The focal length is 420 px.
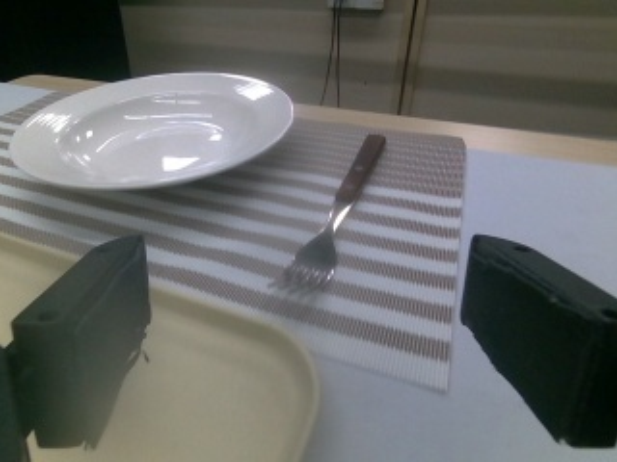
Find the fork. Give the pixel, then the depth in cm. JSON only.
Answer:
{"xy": [334, 220], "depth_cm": 26.5}

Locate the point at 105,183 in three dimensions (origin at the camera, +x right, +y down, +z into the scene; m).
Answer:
(-0.121, -0.028, 0.239)

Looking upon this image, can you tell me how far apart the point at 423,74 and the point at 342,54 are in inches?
10.45

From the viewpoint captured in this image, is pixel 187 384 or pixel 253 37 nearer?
pixel 187 384

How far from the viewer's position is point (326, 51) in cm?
139.0

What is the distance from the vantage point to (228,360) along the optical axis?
0.582 ft

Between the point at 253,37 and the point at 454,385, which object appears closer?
the point at 454,385

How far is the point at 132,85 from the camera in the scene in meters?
0.380

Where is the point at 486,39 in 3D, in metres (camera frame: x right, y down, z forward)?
(0.515, -0.559, 1.265)

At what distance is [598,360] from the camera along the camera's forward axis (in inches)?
2.69

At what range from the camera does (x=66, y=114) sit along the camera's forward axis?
33.2cm

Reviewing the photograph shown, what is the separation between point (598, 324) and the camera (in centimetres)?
6.6

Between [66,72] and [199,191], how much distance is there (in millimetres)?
990

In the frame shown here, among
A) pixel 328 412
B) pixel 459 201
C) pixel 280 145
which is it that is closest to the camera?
pixel 328 412

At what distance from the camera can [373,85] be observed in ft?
4.651

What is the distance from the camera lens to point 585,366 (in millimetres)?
70

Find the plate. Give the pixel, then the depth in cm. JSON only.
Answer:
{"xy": [153, 126], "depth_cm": 36.4}

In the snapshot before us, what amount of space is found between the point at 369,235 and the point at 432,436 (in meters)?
0.120

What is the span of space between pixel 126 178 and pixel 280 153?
12.1 centimetres
